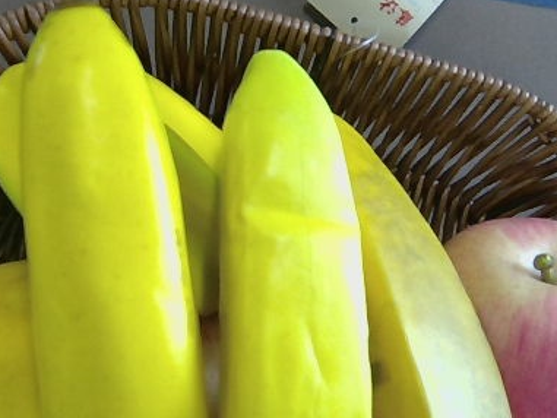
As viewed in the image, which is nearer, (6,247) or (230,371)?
(230,371)

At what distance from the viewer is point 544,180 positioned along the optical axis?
0.850 ft

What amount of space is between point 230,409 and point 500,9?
0.208 metres

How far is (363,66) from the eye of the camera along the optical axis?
236 millimetres

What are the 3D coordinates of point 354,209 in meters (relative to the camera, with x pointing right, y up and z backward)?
(0.020, 0.000, -0.179)

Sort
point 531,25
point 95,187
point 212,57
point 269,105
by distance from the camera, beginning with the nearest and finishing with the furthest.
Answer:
point 95,187, point 269,105, point 212,57, point 531,25

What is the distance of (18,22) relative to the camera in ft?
0.711

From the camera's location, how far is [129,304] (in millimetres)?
155

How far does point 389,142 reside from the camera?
262 mm

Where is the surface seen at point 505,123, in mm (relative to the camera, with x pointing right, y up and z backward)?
(81, 31, -248)

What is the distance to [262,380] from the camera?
0.158m

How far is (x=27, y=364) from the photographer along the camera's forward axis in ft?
0.625

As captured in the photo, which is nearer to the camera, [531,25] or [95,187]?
[95,187]

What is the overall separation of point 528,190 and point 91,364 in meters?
0.182

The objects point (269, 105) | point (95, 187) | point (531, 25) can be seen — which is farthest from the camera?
point (531, 25)

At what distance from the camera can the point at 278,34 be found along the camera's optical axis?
9.04 inches

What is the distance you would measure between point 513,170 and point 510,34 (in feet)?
0.210

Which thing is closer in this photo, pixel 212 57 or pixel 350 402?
pixel 350 402

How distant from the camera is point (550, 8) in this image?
0.289 metres

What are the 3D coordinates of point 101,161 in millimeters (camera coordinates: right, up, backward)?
(-42, 11, -157)

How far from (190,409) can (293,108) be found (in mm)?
81
